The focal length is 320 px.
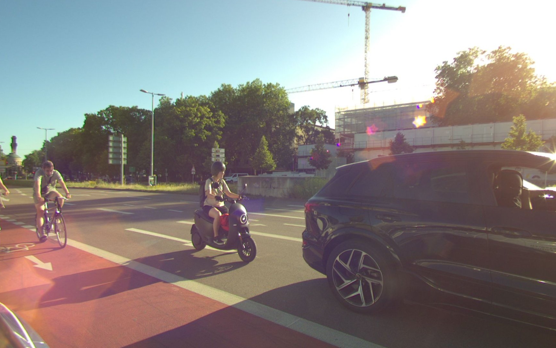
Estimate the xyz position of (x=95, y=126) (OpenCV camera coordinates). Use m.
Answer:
(-45.24, -11.45, 79.13)

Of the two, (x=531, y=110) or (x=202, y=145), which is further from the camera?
(x=202, y=145)

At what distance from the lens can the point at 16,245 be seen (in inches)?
272

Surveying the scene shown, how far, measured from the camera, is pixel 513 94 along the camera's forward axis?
4613 centimetres

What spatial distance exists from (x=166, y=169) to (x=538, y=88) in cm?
6488

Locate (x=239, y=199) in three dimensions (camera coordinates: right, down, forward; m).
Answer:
(-0.68, 0.43, 5.63)

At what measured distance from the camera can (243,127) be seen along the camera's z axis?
73.3 m

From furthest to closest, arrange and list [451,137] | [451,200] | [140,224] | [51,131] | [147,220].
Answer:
[51,131], [451,137], [147,220], [140,224], [451,200]

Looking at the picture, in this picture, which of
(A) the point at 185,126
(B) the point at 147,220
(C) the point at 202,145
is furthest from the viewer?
(C) the point at 202,145

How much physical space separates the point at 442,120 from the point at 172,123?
50.5 metres

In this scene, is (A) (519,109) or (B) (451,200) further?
(A) (519,109)

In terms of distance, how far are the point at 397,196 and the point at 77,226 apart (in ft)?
31.2

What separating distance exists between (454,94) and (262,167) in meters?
34.9

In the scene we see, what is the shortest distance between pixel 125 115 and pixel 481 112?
234 ft

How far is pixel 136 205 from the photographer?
1570cm

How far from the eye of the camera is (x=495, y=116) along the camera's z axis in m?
47.8

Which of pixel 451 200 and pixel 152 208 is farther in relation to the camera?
pixel 152 208

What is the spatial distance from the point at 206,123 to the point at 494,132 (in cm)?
4932

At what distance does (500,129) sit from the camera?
41.6m

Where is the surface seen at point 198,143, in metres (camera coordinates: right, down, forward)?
(-17.14, -6.46, 69.19)

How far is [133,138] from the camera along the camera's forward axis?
7399cm

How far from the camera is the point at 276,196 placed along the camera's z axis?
16.9m

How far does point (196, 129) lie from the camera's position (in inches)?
2589
